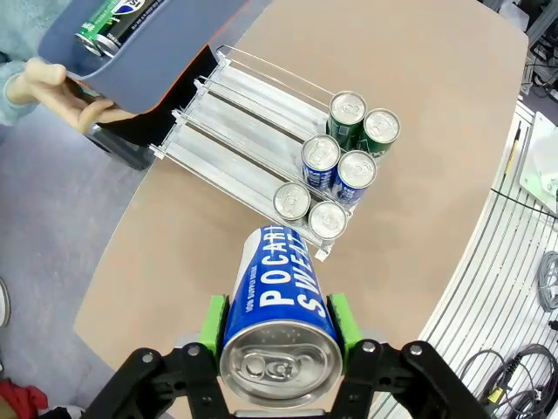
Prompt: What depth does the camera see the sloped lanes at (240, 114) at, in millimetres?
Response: 571

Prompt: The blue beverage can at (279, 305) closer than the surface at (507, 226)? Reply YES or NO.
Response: YES

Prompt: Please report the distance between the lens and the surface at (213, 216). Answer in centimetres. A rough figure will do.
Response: 56

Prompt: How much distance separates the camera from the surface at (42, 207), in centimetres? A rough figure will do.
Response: 159

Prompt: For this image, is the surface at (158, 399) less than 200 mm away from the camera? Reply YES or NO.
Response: YES

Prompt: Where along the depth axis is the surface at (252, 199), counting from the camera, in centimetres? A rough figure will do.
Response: 55

